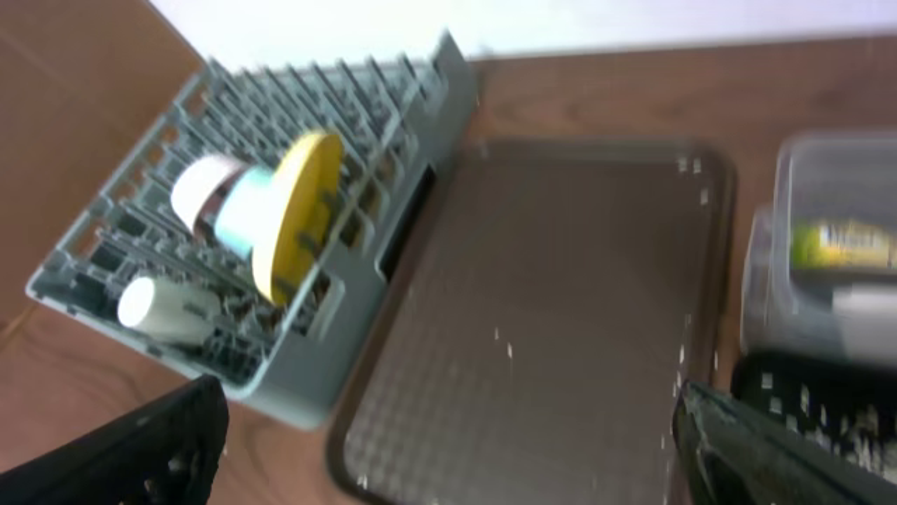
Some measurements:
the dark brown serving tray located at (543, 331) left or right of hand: Right
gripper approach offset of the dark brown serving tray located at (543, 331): 27.2 centimetres
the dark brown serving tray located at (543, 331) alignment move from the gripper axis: Right 8.7 centimetres, down 16.5 centimetres
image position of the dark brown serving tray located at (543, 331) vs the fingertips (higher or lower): Higher
